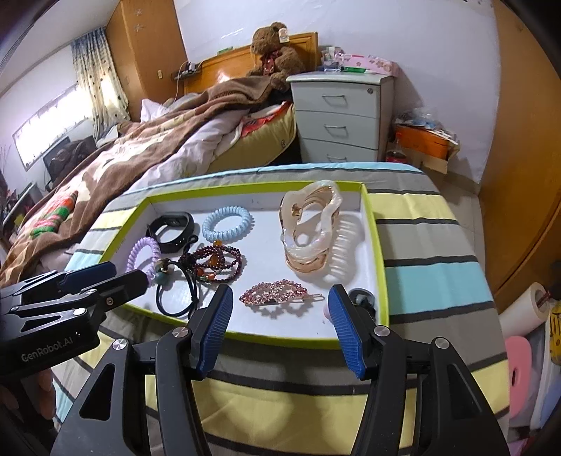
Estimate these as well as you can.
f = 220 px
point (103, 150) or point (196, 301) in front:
point (196, 301)
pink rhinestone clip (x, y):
(277, 292)
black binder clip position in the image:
not in the image
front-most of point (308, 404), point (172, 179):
point (308, 404)
